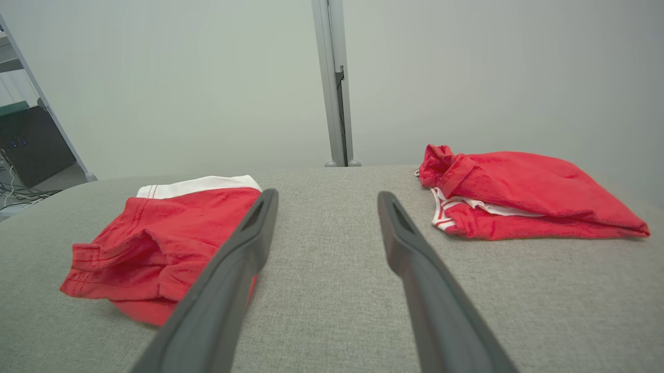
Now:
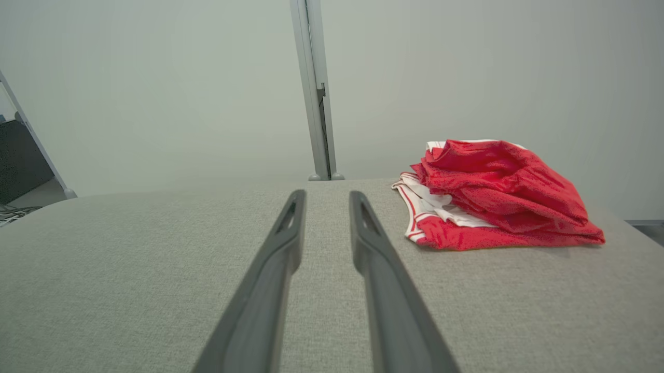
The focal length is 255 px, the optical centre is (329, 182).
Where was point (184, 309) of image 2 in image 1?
hidden
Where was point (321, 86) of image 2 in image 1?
[340, 69]
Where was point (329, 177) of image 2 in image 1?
[345, 163]
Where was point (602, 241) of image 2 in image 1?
[646, 234]
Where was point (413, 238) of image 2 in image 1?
[441, 226]
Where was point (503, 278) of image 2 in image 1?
[540, 271]
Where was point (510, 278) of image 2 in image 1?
[547, 270]
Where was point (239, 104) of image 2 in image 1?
[255, 89]
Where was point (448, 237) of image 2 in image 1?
[480, 225]
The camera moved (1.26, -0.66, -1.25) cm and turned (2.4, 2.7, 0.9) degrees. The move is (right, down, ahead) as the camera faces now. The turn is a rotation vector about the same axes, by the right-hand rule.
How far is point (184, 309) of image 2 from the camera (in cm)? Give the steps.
In image 1: hidden, so can't triangulate
Depth by eye ≈ 23.7 cm
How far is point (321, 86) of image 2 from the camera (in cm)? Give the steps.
In image 1: (340, 69)
Lens distortion: small
Corrected for the turn = (340, 69) rotated by (-2.4, -2.7, -0.9) degrees = (326, 82)
Disparity in x = 326 - 321 = 5 px, too small to triangulate
Depth by eye ≈ 67.5 cm
